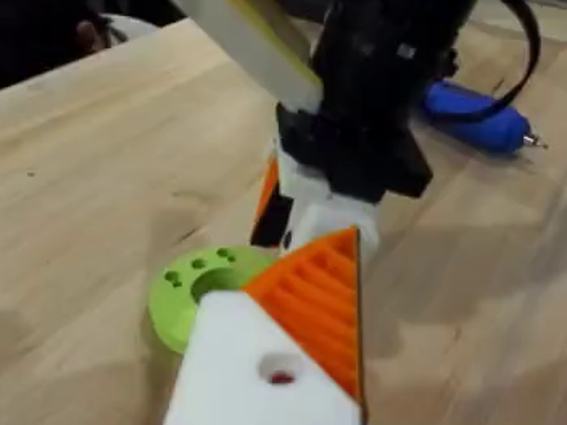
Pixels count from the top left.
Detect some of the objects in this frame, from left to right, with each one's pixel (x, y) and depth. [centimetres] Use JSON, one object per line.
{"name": "green plastic ring", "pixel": [174, 297], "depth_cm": 36.5}
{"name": "blue electric screwdriver", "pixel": [503, 134], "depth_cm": 53.5}

